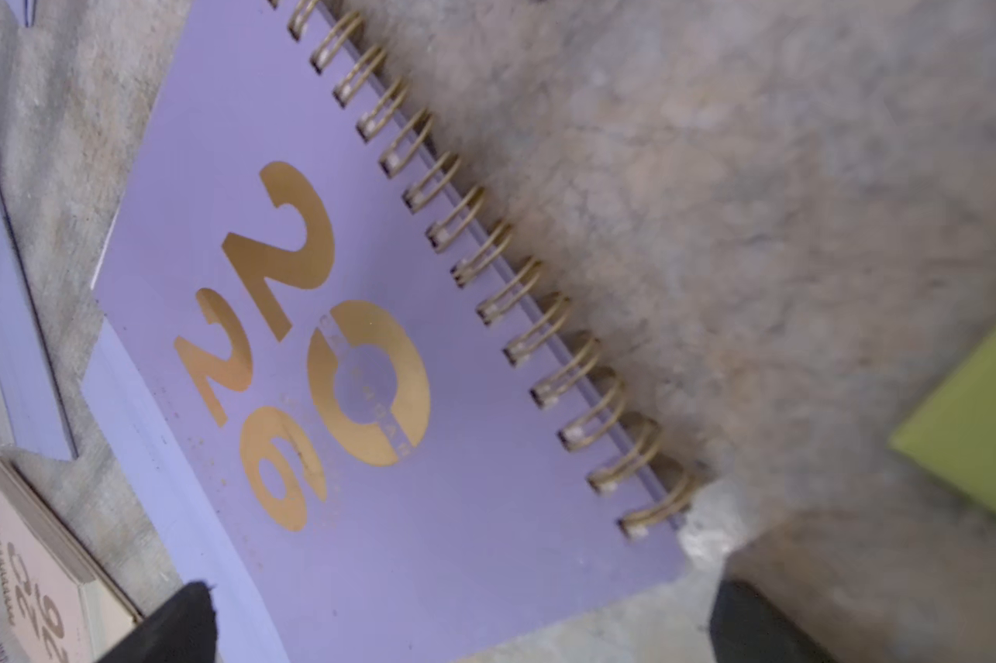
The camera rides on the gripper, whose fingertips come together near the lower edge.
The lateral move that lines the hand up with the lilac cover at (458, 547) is 0.3 cm left.
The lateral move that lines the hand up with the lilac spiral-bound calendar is 0.7 cm left.
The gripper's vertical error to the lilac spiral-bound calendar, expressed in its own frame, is 0.2 cm up.
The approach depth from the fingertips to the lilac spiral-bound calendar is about 2.7 cm.
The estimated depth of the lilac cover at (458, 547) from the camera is 12.0 cm.
